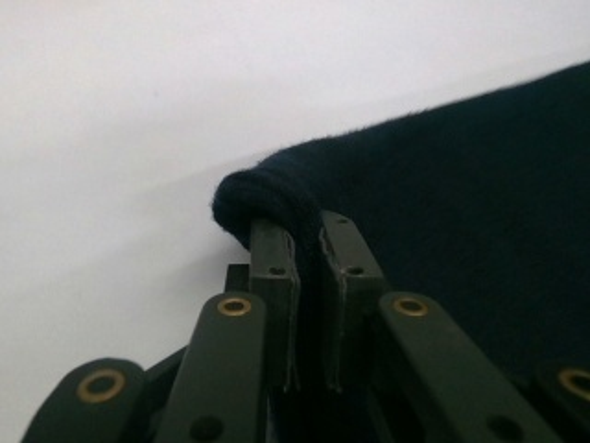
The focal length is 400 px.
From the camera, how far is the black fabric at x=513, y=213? 12.4 cm
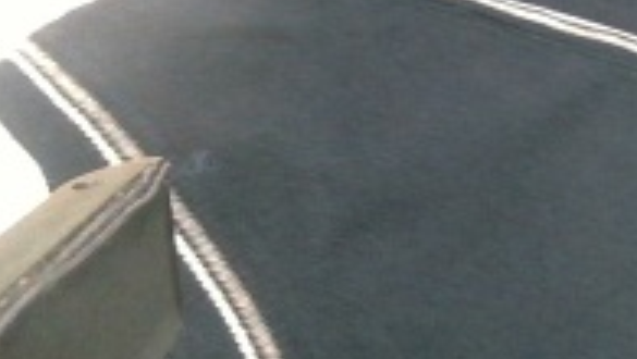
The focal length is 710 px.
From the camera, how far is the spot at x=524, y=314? 17.1 cm
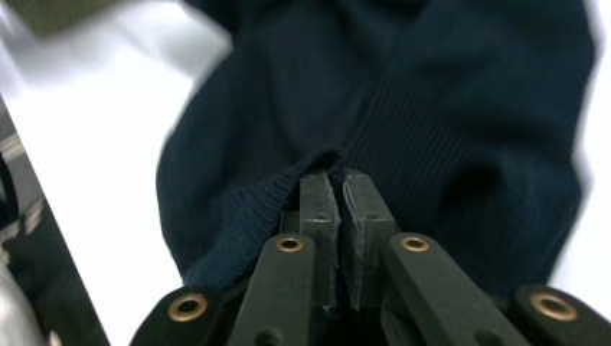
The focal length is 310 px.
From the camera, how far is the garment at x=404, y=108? 18.2 cm
